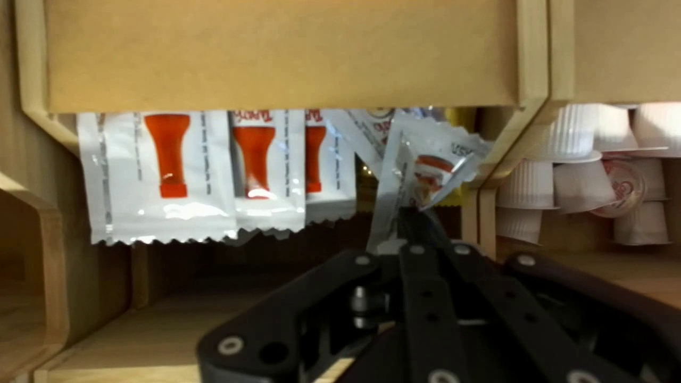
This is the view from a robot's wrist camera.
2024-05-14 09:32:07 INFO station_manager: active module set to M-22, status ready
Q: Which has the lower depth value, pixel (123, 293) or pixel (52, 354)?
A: Pixel (52, 354) is nearer.
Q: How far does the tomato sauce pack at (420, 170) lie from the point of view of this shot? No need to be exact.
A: 14 centimeters from the camera.
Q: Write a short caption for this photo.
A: A black gripper reaches into a wooden organizer holding condiment packets and small cups.
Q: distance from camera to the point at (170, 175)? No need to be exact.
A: 13 centimeters, roughly.
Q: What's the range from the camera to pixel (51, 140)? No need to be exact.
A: Approximately 13 centimeters.
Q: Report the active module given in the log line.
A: The active module is M-22.
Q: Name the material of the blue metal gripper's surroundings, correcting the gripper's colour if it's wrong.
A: Wood; the gripper is black, not blue
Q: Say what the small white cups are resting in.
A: A wooden compartment
